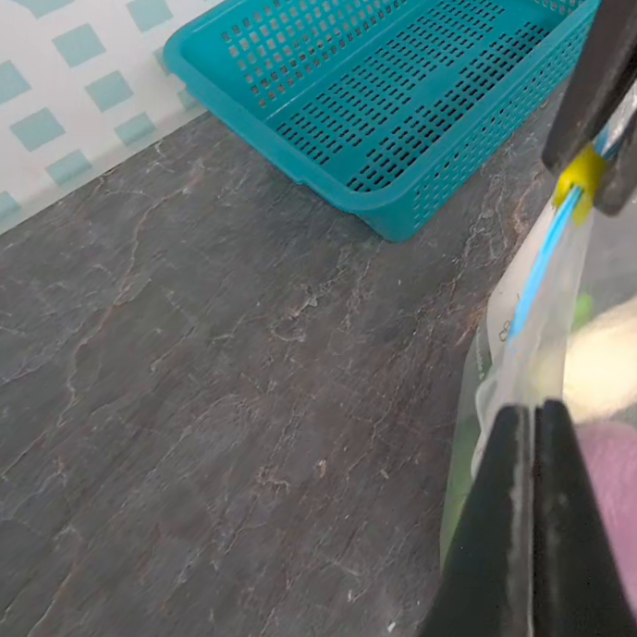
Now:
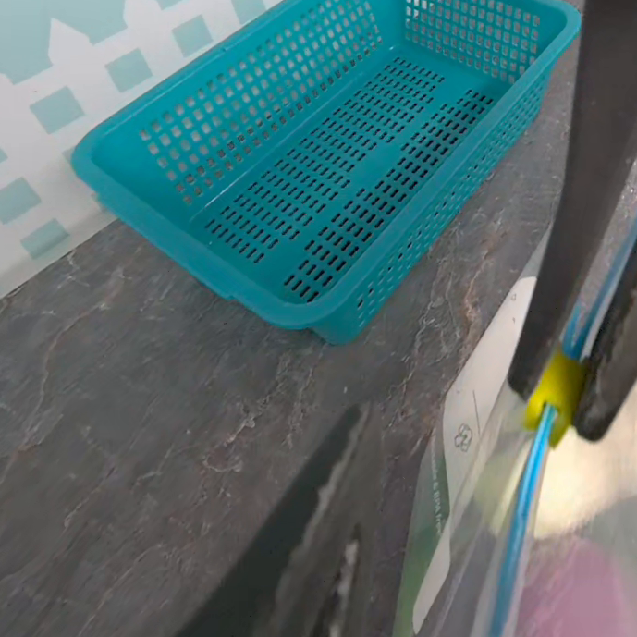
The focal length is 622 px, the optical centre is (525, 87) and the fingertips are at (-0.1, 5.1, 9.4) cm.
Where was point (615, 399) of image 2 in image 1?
[632, 175]
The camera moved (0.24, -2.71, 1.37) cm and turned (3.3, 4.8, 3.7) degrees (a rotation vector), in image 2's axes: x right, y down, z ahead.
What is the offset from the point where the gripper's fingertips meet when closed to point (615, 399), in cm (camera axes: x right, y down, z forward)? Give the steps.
In image 1: (632, 175)
Lens distortion: small
With the camera's turn undone = (632, 175) rotated by (-3.3, -4.8, -3.7) degrees = (586, 205)
Shift in y = 205 - 399 = -194 px
Pixels from centre = 205 - 87 = 118 px
Depth = (focal length × move down - pixels from centre × move ahead) / shift = (622 × (-2.71) - 118 × 1.37) / (-194) = (-1685.62 - 161.66) / (-194) = -1847.28 / (-194) = 9.5 cm
Right of the camera ≈ 1.4 cm
Down from the camera ≈ 4.5 cm
Offset = (right, down, depth) - fingertips = (1.4, 4.5, 9.5) - (-0.1, 5.1, 9.4) = (1.5, -0.6, 0.1) cm
Between the fingers? yes
